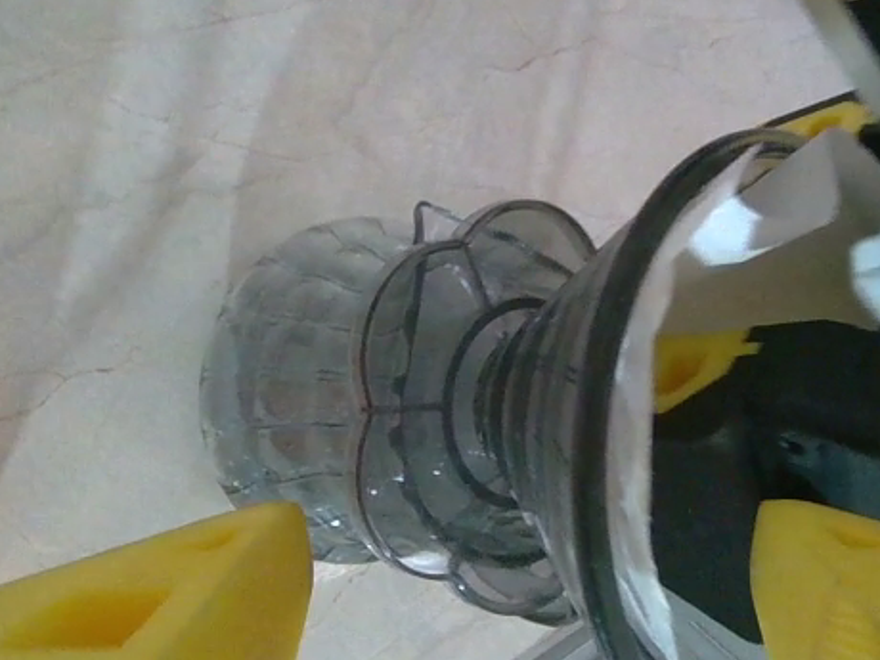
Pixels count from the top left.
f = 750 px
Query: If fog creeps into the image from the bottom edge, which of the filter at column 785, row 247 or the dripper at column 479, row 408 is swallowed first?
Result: The dripper.
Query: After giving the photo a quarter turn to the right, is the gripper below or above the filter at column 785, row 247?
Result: Above.
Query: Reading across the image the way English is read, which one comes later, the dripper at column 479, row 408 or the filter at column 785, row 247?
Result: The filter.
